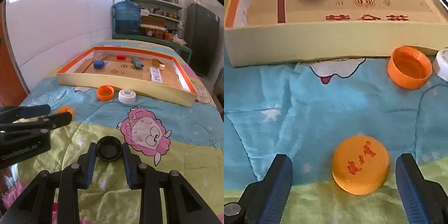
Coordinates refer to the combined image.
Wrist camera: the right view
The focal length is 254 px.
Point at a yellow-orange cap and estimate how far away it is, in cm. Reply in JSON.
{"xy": [361, 164], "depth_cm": 12.2}
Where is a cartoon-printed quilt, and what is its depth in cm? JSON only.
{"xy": [283, 103], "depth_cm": 15.0}
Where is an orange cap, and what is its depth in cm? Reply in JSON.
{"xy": [409, 67], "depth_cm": 18.1}
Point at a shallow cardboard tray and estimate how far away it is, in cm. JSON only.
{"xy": [382, 48], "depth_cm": 17.8}
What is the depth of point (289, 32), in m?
0.152
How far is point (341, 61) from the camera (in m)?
0.176
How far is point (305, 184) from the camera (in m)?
0.122
